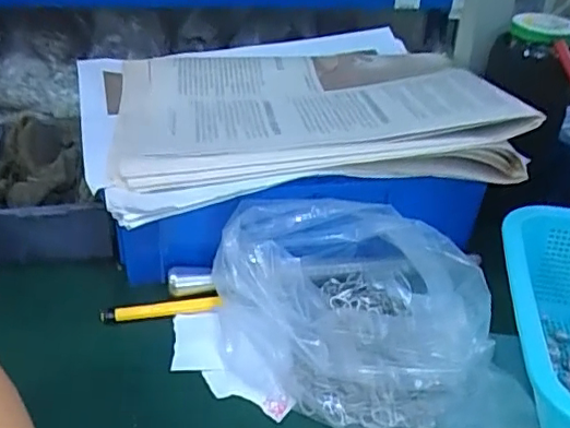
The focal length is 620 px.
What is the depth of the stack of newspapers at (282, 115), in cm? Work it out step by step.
Edges: (84, 168), (544, 115)
Actual span ~ 36.1 cm
Span in the image = sqrt((544 - 84)**2 + (168 - 115)**2) = 463 px
Distance from the camera = focal length * actual span / span in the image = 620 * 36.1 / 463 = 48.3 cm
